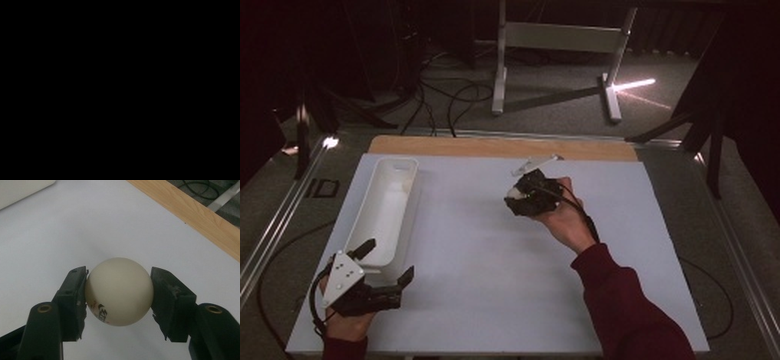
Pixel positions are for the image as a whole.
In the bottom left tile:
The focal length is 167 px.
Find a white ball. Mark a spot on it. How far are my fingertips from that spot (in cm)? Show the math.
Where the fingertips would meet: at (114, 281), depth ≈ 11.2 cm
White ball: at (120, 292), depth ≈ 8.1 cm
Ahead = object depth - fingertip depth = 8.1 - 11.2 = -3.1 cm
Right of the fingertips ≈ 0.0 cm
Down from the fingertips ≈ 0.4 cm
Distance = √(ahead² + right² + down²) = √((-3.1)² + 0.0² + 0.4²) = 3.1 cm
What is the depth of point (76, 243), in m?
0.26
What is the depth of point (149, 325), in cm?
21.2
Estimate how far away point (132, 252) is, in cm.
25.9
